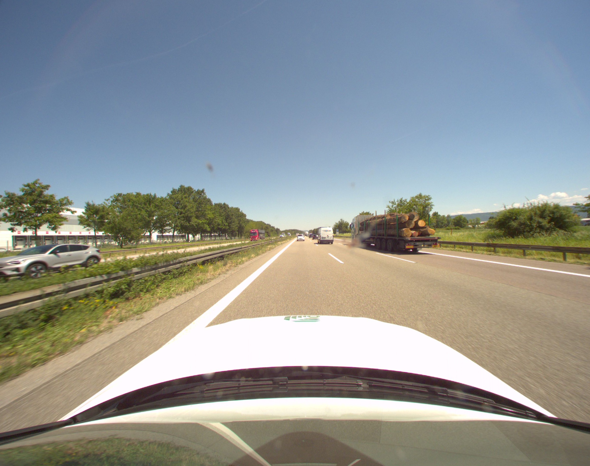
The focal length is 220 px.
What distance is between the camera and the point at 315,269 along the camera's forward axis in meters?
9.58

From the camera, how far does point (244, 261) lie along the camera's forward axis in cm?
1259

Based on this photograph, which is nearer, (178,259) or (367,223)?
(178,259)

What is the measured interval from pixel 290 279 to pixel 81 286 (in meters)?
5.08

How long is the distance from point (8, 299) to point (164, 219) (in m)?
63.0

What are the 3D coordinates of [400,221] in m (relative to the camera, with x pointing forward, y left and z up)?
(16.86, -7.78, 0.76)

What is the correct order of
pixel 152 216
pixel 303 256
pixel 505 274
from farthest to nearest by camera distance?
1. pixel 152 216
2. pixel 303 256
3. pixel 505 274

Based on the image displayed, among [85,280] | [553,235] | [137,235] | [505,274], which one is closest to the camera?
[85,280]

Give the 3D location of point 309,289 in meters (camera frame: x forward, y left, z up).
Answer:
(6.02, -0.28, -1.54)

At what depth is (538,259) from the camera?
11.8m

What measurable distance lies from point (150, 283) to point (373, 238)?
2030 cm

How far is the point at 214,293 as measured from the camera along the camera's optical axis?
18.9 feet

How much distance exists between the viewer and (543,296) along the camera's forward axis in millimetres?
5203

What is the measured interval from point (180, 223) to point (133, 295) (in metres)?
70.7

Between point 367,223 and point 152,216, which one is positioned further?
point 152,216

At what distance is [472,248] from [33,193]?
55.0 m

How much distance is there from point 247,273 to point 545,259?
15.2 metres

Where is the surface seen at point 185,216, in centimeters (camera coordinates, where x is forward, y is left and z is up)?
(6567, 3391, 448)

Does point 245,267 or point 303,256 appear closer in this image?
point 245,267

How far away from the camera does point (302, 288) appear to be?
20.3 feet

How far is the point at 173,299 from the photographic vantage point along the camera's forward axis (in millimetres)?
5540

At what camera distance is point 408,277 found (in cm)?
773

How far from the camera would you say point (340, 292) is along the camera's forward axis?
5641 mm
